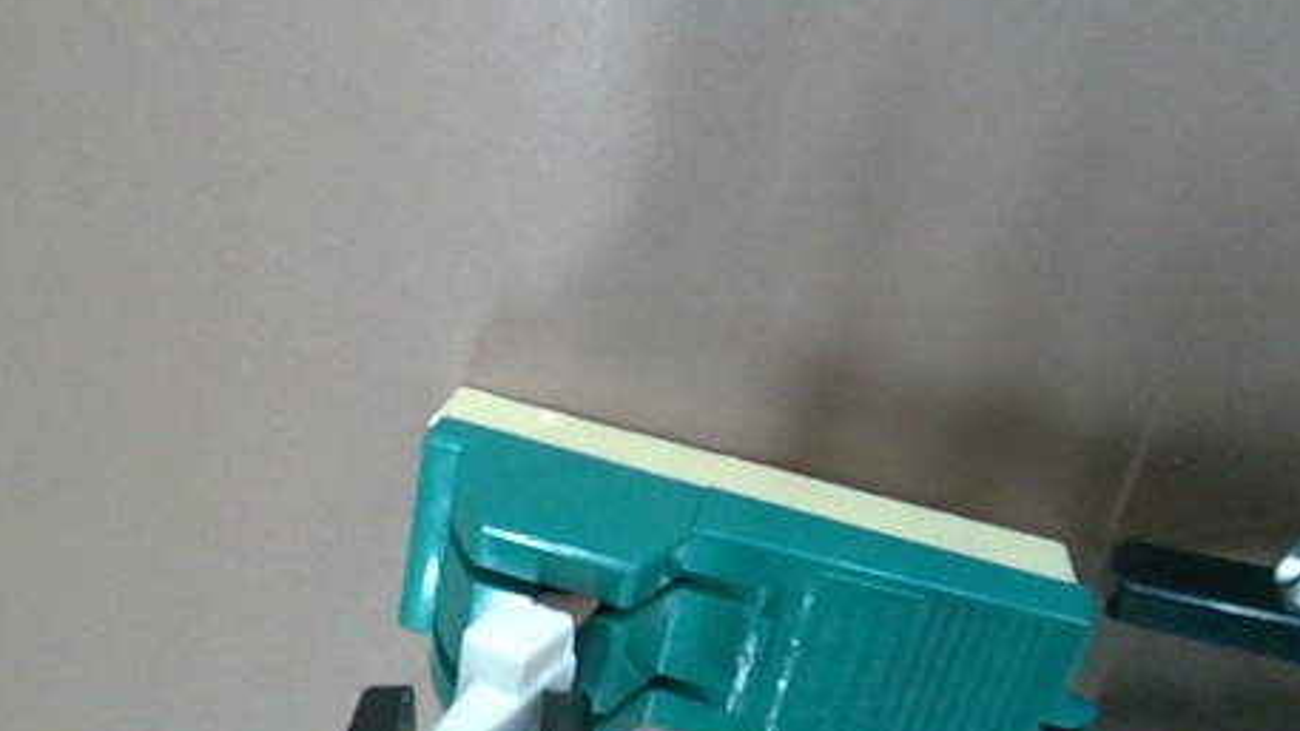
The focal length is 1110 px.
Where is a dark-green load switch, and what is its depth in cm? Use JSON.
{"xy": [786, 618], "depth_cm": 18.2}
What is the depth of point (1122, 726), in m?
0.206
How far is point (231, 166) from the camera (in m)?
0.215
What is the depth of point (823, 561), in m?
0.179
